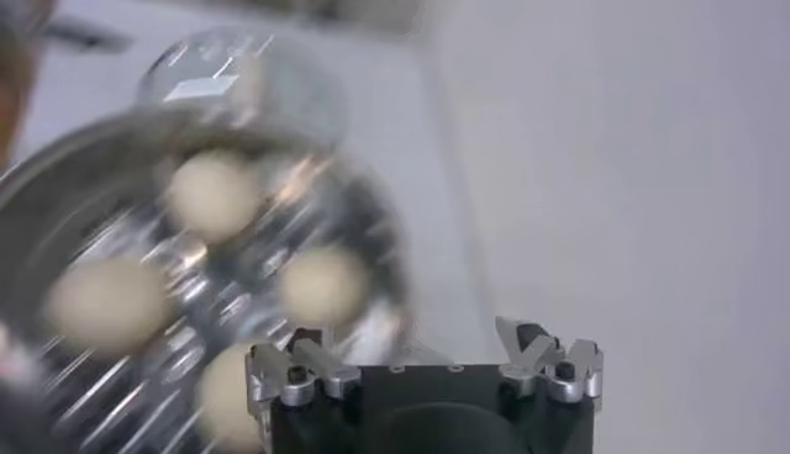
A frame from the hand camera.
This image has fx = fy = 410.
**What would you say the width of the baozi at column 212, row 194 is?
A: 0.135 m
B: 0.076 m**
B: 0.076 m

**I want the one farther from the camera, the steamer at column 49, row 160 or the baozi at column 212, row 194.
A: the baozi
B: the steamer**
A: the baozi

